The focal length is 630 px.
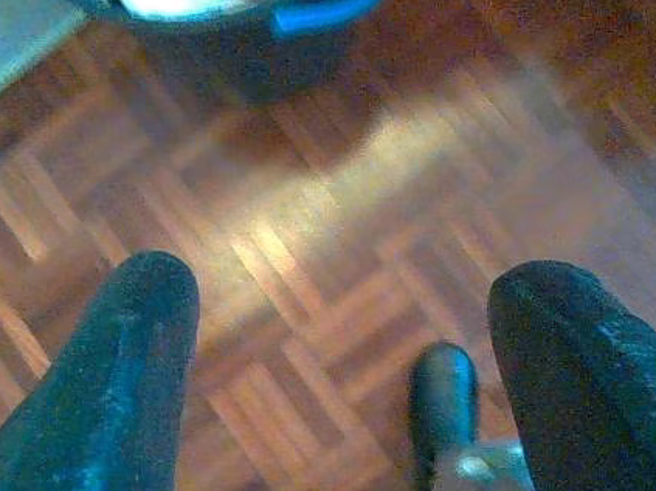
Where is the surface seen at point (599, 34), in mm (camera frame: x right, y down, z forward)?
(298, -232, 706)

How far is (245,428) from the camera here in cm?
67.7

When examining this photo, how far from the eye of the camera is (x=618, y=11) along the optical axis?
0.709 m

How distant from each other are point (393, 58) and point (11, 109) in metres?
0.454

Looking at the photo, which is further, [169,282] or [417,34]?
[417,34]

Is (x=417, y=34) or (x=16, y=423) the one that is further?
(x=417, y=34)

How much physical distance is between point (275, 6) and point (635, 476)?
42.2 cm

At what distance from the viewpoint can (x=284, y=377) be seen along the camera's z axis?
681 millimetres

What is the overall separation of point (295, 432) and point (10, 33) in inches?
21.32

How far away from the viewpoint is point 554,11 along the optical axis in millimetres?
711

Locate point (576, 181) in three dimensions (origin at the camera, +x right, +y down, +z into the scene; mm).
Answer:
(267, -68, 689)

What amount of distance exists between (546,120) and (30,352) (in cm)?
63.5

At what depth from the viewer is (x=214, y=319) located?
27.21 inches

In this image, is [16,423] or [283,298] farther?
[283,298]

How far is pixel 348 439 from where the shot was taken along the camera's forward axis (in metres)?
0.671

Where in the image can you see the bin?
(248, 50)

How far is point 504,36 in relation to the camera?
2.328ft

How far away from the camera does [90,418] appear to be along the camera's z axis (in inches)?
2.34
